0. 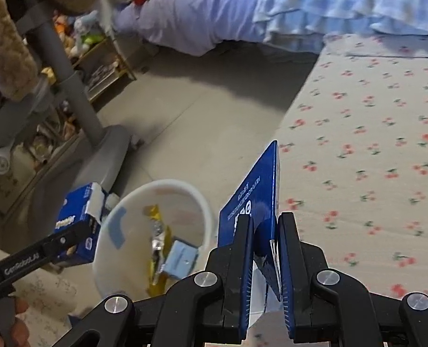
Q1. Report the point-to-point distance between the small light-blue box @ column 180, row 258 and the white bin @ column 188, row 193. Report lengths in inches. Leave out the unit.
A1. 3.7

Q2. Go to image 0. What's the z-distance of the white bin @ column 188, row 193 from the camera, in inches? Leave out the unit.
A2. 14.8

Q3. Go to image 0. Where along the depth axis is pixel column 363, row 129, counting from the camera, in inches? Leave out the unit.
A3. 11.0

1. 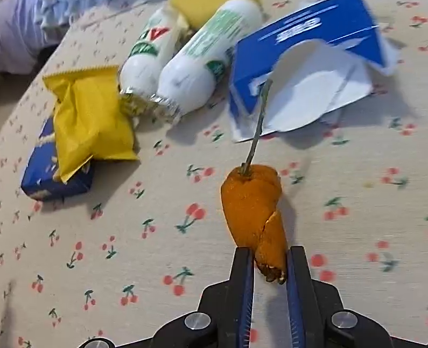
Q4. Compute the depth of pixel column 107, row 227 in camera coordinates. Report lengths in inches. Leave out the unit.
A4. 8.0

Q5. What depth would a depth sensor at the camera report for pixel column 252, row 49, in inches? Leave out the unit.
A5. 7.8

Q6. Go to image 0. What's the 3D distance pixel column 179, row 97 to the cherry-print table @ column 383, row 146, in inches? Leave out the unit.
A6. 41.7

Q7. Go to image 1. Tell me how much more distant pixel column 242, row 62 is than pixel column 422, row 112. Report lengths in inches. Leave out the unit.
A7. 1.6

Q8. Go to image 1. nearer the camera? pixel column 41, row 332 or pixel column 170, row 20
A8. pixel column 41, row 332

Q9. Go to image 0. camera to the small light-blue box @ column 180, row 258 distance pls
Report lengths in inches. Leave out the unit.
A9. 15.6

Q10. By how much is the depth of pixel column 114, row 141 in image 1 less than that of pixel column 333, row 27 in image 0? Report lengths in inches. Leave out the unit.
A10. 7.6

